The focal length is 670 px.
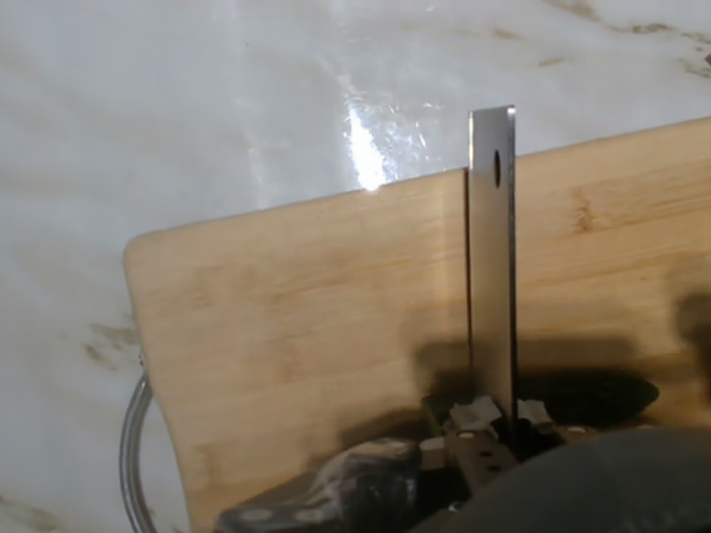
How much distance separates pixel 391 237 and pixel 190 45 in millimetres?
131

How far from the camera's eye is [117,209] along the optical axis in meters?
0.321

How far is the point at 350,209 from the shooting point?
296 mm

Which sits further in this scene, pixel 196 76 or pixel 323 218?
pixel 196 76

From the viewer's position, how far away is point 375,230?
295 millimetres

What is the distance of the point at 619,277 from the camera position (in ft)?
0.951

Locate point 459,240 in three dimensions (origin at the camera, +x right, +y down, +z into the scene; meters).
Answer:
(0.046, -0.011, 0.294)

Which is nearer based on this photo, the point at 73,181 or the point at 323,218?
the point at 323,218

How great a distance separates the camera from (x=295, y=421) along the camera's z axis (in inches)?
11.82

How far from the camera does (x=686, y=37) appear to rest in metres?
0.304

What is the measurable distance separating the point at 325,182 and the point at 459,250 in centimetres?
7.2

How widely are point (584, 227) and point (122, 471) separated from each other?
242mm

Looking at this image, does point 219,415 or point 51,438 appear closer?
point 219,415

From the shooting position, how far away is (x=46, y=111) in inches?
12.69

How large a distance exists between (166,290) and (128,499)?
0.343ft

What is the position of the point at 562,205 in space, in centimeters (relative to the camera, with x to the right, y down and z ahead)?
(9.0, -2.7, 29.0)

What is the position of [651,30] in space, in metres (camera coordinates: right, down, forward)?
(0.135, -0.108, 0.305)

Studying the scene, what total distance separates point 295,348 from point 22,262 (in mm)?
138

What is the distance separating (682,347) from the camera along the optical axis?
0.289 meters

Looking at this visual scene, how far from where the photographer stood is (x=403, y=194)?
0.294 metres

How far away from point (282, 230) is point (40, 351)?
13.3cm
